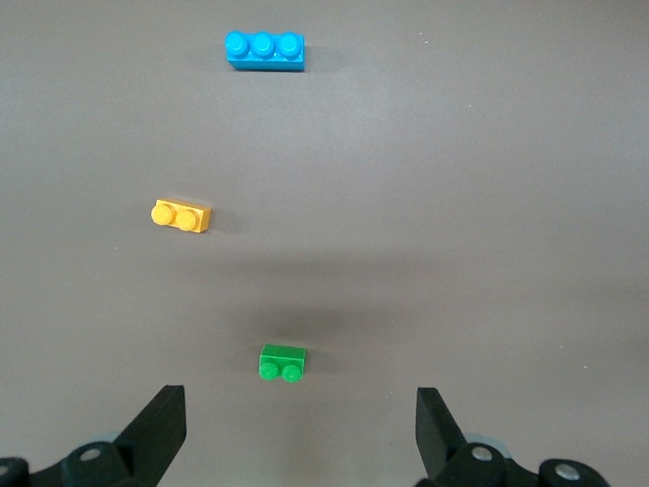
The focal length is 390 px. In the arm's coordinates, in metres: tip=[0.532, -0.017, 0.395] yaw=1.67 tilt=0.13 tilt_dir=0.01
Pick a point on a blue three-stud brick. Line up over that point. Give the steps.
Blue three-stud brick: pixel (265, 51)
Spot straight below the gripper: (323, 231)
Gap right in the picture ~ -0.064 m
Gap up in the picture ~ 0.227 m
Picture right, in the arm's axes = (cos(yaw), sin(yaw)) = (cos(1.67), sin(1.67)) = (-0.099, 0.995)
Picture up, in the arm's axes = (-sin(yaw), cos(yaw)) = (-0.995, -0.099)
Move = gap right * picture right + gap up * picture up = -0.064 * (-0.099, 0.995) + 0.227 * (-0.995, -0.099) = (-0.220, -0.086) m
New position = tip + move = (0.532, -0.017) + (-0.220, -0.086) = (0.312, -0.103) m
Distance to move = sqrt((-0.220)**2 + (-0.086)**2) = 0.236 m
Lined up already (within 0.02 m)? 0.236 >= 0.02, so no
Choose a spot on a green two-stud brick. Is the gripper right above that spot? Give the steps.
Green two-stud brick: pixel (282, 362)
Spot straight below the gripper: (323, 231)
Gap right in the picture ~ -0.061 m
Gap up in the picture ~ -0.179 m
Picture right, in the arm's axes = (cos(yaw), sin(yaw)) = (cos(1.67), sin(1.67)) = (-0.099, 0.995)
Picture up, in the arm's axes = (-sin(yaw), cos(yaw)) = (-0.995, -0.099)
Move = gap right * picture right + gap up * picture up = -0.061 * (-0.099, 0.995) + (-0.179) * (-0.995, -0.099) = (0.184, -0.043) m
New position = tip + move = (0.532, -0.017) + (0.184, -0.043) = (0.716, -0.060) m
Distance to move = sqrt(0.184**2 + (-0.043)**2) = 0.189 m
Lined up (within 0.02 m)? 0.189 >= 0.02, so no
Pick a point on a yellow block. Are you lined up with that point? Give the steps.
Yellow block: pixel (182, 216)
Spot straight below the gripper: (323, 231)
Gap right in the picture ~ -0.182 m
Gap up in the picture ~ 0.031 m
Picture right, in the arm's axes = (cos(yaw), sin(yaw)) = (cos(1.67), sin(1.67)) = (-0.099, 0.995)
Picture up, in the arm's axes = (-sin(yaw), cos(yaw)) = (-0.995, -0.099)
Move = gap right * picture right + gap up * picture up = -0.182 * (-0.099, 0.995) + 0.031 * (-0.995, -0.099) = (-0.013, -0.184) m
New position = tip + move = (0.532, -0.017) + (-0.013, -0.184) = (0.519, -0.201) m
Distance to move = sqrt((-0.013)**2 + (-0.184)**2) = 0.184 m
Lined up (within 0.02 m)? 0.184 >= 0.02, so no
